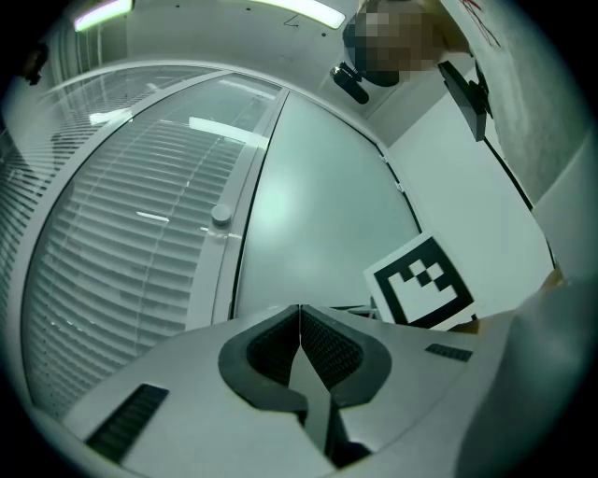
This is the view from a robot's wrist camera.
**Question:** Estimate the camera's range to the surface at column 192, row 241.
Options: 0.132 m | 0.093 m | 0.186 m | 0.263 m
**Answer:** 0.186 m

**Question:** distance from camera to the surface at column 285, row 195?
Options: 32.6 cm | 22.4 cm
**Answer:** 32.6 cm

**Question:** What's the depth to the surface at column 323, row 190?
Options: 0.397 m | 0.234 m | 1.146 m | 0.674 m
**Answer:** 0.397 m

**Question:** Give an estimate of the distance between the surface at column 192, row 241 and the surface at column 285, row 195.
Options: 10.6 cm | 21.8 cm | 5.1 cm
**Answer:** 21.8 cm

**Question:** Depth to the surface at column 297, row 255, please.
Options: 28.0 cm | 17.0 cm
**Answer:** 28.0 cm

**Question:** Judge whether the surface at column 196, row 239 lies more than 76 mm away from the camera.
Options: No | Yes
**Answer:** Yes

